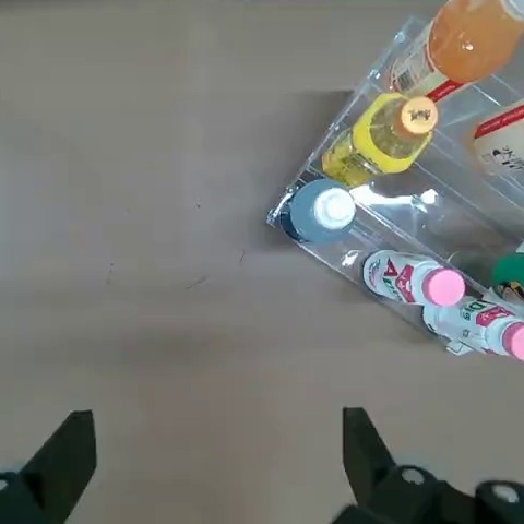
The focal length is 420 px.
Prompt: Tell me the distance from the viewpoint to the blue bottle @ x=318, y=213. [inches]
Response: Approx. 16.1 in.

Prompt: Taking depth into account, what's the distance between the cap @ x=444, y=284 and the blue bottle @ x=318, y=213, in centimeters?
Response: Approx. 15.5 cm.

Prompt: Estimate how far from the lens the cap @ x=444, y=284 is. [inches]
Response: Approx. 17.1 in.

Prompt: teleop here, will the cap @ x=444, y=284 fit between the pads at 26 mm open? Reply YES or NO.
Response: NO.

